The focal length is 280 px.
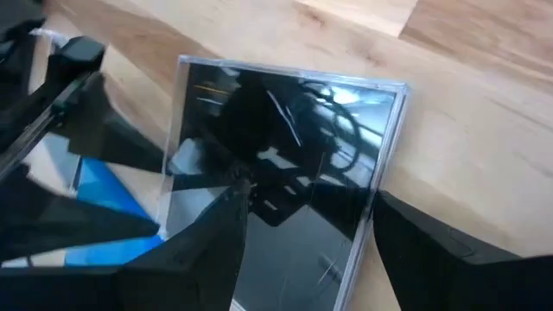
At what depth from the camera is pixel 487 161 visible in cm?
9.8

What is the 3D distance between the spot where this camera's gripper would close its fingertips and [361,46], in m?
0.076

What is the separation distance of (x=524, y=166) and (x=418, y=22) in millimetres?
66

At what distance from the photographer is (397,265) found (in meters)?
0.081

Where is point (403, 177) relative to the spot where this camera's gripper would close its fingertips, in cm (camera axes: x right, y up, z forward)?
(4.1, 1.0, 0.7)

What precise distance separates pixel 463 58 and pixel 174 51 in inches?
7.55

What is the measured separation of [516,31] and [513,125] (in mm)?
32

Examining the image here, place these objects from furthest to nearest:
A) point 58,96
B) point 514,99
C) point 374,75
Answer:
point 58,96 → point 374,75 → point 514,99

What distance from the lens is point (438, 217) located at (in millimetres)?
108

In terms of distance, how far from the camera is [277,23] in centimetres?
15.5

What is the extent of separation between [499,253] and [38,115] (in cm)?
18.7

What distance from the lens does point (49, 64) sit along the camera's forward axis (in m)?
0.146

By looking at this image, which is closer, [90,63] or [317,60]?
[317,60]

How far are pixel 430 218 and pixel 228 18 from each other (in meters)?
0.166

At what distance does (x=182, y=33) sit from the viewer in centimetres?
20.9

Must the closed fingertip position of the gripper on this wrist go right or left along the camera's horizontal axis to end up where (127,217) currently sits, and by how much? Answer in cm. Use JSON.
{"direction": "left", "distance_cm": 9.0}

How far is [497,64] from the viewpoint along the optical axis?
0.316 feet

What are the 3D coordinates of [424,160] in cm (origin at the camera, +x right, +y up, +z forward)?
(5.8, -0.1, 11.0)

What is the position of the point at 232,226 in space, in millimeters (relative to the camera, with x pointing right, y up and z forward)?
(-14, -21, 83)

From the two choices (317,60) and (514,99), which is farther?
(317,60)

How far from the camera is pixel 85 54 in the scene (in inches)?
6.47

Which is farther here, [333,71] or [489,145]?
[333,71]

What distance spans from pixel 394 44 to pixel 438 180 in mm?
59

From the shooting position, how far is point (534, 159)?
0.298ft

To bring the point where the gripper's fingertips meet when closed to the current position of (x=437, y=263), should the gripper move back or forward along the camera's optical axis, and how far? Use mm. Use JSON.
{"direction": "back", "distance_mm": 45}

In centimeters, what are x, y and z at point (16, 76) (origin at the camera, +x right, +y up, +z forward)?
(-12.8, 3.9, 13.4)

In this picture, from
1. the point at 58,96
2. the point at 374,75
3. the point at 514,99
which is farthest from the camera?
the point at 58,96
